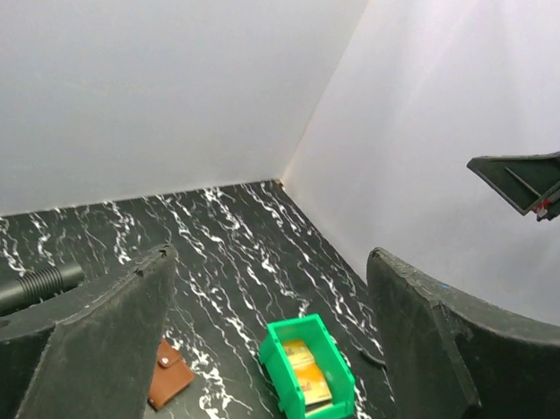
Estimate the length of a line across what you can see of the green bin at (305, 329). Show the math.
Actual span ≈ 13.4 cm
Edge pixels: (273, 384), (342, 356)
Apparent span = √((342 - 273)² + (384 - 356)²) = 74 px
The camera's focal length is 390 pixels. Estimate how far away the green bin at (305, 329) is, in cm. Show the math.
Distance from the camera = focal length · actual span / apparent span = 390 · 13.4 / 74 = 70.6 cm
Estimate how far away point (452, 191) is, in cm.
84.8
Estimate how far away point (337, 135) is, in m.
1.055
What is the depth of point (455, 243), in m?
0.859
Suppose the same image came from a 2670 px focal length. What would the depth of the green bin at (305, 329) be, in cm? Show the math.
Distance from the camera = focal length · actual span / apparent span = 2670 · 13.4 / 74 = 483.5 cm
